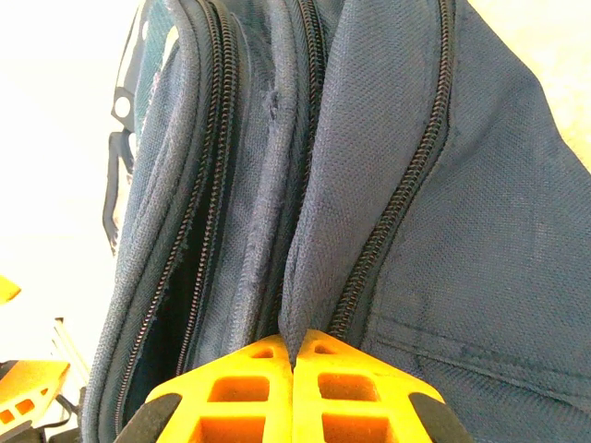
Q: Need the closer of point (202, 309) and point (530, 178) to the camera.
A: point (202, 309)
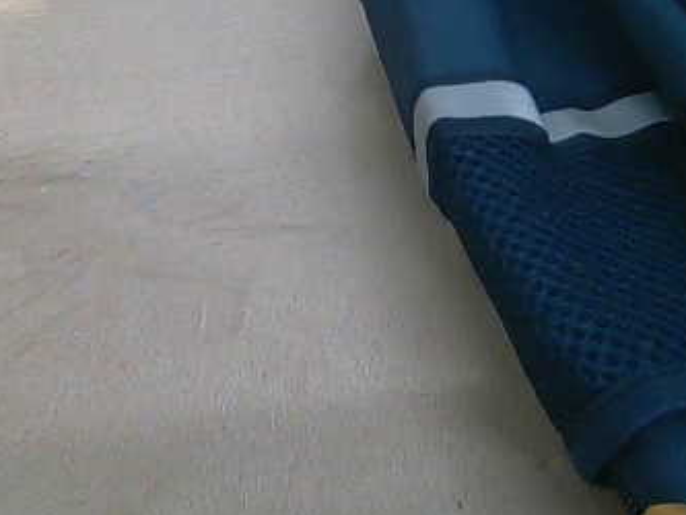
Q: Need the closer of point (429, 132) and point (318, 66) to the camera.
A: point (429, 132)
